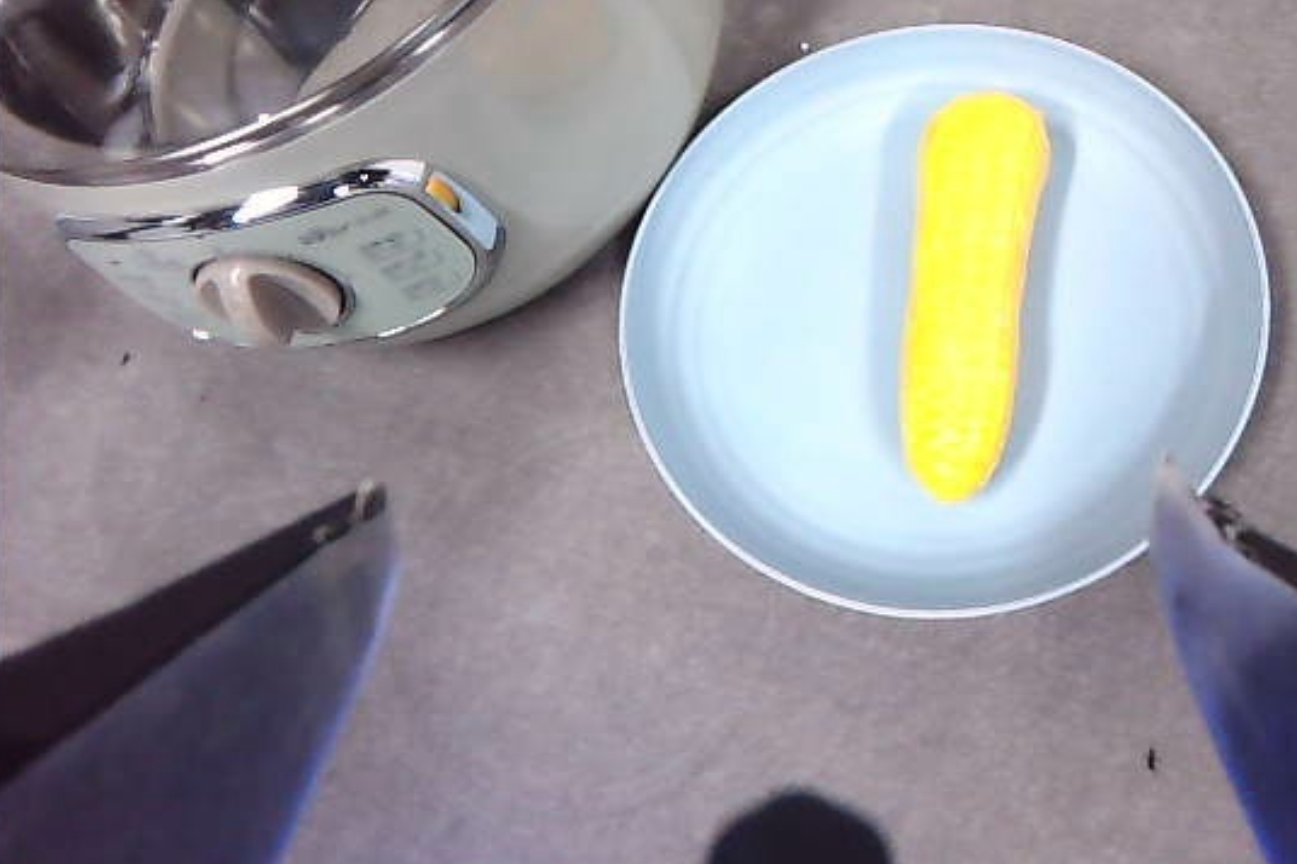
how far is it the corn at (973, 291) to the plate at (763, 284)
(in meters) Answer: 0.083 meters.
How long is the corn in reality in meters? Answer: 0.130 meters.
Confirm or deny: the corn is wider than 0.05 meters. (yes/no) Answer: No.
